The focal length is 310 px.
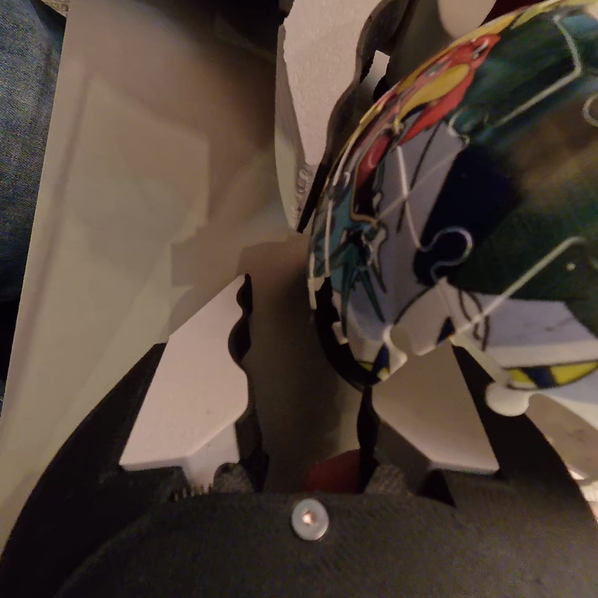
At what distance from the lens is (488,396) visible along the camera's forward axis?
0.061 m

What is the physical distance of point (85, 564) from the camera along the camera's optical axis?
0.045m

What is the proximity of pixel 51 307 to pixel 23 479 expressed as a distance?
67mm

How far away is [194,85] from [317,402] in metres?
0.187

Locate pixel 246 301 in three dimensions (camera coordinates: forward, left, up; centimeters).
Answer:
(12.4, 2.1, -0.1)

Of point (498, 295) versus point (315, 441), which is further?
point (315, 441)

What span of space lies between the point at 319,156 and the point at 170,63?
15.4 centimetres

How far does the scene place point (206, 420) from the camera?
6.9 centimetres

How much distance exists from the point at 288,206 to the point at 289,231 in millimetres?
58

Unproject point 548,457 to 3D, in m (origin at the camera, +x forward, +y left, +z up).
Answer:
(0.060, -0.051, -0.033)

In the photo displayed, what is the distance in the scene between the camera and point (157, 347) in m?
0.091

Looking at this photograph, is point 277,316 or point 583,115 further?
point 277,316

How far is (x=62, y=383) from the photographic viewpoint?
127mm

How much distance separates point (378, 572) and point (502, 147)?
0.067 metres

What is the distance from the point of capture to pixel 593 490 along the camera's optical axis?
2.49 inches

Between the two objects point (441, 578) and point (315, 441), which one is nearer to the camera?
point (441, 578)

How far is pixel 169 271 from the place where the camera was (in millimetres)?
148

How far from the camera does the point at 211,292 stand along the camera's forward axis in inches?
5.83

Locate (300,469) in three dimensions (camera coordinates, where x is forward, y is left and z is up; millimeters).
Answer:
(131, -1, -75)

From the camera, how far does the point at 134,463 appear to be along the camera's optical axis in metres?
0.061

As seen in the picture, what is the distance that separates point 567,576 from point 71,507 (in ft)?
0.270
